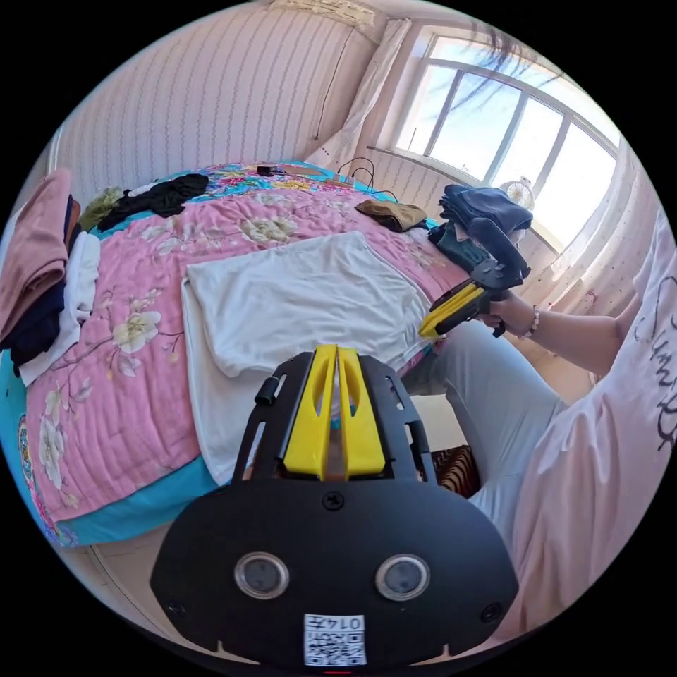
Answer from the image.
**Question:** Tell me the distance from the camera to the spot at pixel <326, 254>. Answer in metres.
**Answer:** 0.482 m

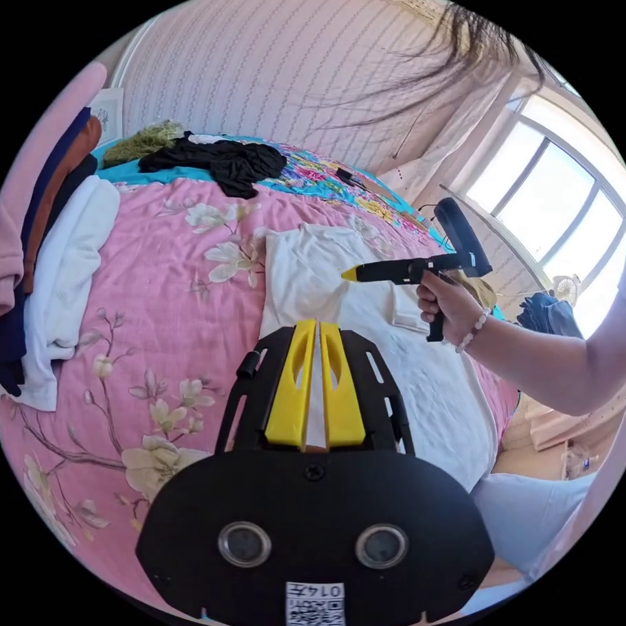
**Question:** Tell me the distance from the camera to the spot at pixel <397, 353>. Answer in metres.
**Answer:** 0.326 m

